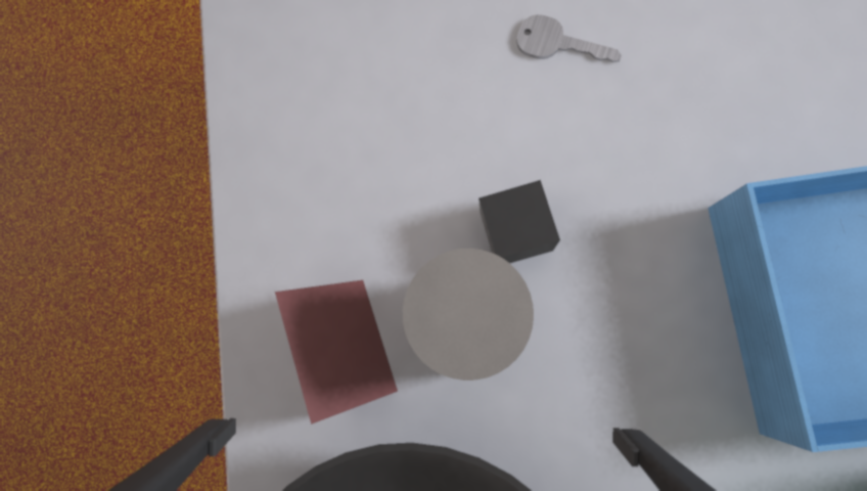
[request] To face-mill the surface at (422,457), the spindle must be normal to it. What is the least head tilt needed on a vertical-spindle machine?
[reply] Roughly 62 deg.
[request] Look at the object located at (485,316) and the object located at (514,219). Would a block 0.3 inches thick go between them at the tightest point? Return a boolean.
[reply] False
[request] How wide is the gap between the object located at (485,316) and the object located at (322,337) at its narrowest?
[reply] Roughly 0.9 inches.
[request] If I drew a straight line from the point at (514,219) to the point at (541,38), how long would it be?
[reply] Roughly 4.2 inches.
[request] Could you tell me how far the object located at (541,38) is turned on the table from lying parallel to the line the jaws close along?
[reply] Roughly 19 deg.
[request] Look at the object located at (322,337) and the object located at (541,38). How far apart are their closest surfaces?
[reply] Roughly 5.7 inches.
